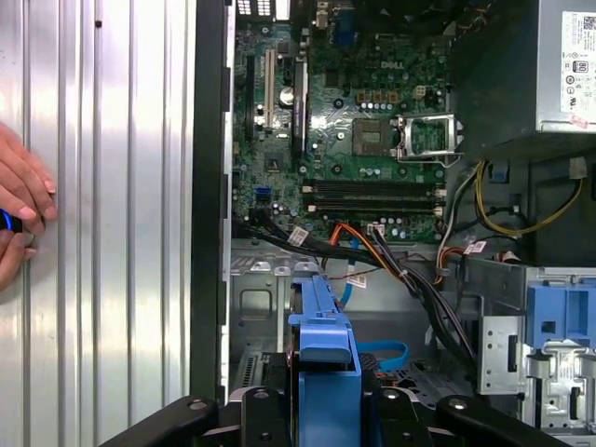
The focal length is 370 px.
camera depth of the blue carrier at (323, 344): 0.124 m
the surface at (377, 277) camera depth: 0.442 m
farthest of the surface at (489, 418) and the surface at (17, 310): The surface at (17, 310)
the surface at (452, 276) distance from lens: 0.406 m
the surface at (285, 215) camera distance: 0.415 m
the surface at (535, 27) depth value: 0.287 m
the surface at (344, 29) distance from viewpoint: 0.394 m
